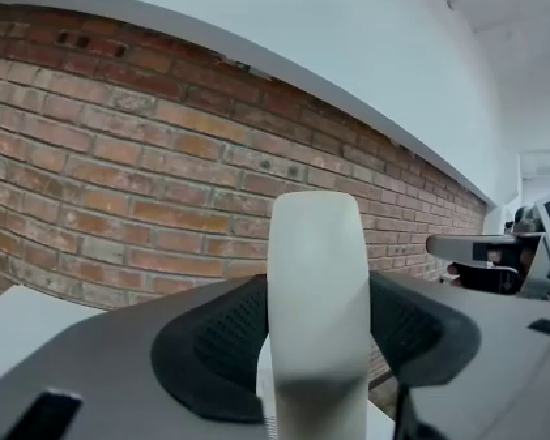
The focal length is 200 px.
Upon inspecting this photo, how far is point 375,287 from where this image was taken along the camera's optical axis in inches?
3.28

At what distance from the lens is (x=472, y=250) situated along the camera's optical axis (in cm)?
14.1

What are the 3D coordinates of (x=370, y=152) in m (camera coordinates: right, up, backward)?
(0.350, 0.245, -0.640)

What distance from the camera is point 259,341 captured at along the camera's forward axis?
3.65 inches

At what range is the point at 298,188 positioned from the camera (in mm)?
562

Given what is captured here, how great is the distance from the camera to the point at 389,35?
40.9cm

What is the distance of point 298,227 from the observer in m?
0.095

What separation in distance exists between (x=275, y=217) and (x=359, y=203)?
2.110 feet

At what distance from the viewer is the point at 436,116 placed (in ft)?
1.882

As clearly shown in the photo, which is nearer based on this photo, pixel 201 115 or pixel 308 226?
pixel 308 226

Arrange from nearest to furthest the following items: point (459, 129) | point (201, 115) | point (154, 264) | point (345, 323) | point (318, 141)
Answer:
point (345, 323)
point (201, 115)
point (154, 264)
point (318, 141)
point (459, 129)

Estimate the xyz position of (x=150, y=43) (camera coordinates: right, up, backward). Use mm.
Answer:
(-328, 399, -334)

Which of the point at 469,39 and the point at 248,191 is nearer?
the point at 248,191

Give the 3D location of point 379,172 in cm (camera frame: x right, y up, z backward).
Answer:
(40.2, 17.3, -67.7)

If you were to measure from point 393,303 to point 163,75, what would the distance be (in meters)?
0.570

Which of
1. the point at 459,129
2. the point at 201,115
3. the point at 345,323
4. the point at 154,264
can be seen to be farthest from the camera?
the point at 459,129

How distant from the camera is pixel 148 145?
0.403 meters

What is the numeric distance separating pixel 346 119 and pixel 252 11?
1.429 ft

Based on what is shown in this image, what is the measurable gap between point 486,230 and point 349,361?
2.689m

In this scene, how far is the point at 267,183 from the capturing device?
0.525 meters

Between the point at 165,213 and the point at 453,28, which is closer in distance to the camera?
the point at 165,213

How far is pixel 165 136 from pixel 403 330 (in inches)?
20.29

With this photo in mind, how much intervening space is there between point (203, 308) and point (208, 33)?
478 mm
